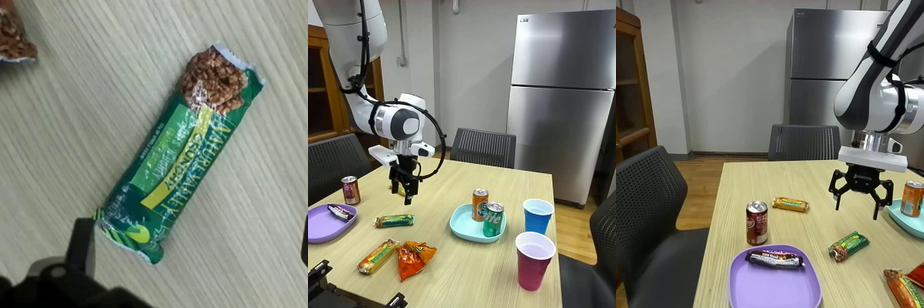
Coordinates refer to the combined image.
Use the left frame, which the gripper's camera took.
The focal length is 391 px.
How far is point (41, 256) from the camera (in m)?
0.252
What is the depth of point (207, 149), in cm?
21.9
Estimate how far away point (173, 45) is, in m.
0.235
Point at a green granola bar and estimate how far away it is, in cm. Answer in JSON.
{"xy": [180, 154], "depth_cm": 21.9}
